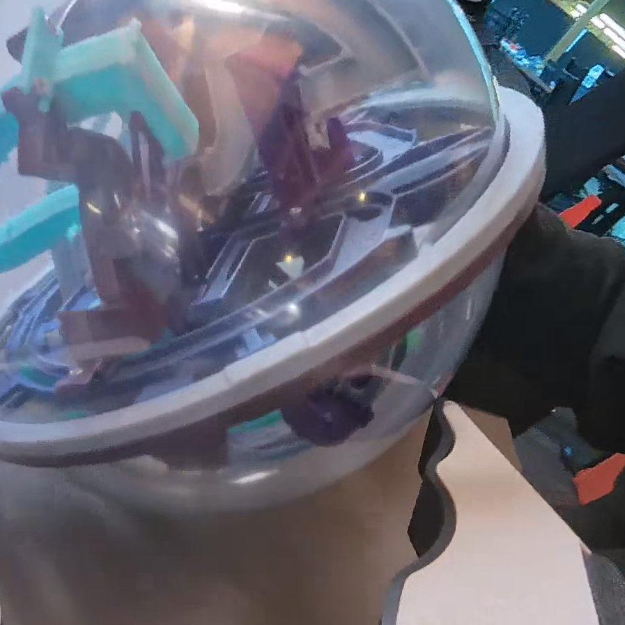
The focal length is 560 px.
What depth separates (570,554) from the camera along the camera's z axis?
0.088 metres

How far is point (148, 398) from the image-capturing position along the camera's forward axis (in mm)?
89

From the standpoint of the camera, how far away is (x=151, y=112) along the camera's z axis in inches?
4.13

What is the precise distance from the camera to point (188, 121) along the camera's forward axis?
105mm

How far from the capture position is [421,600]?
0.245 ft

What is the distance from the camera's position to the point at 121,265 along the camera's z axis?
0.098m
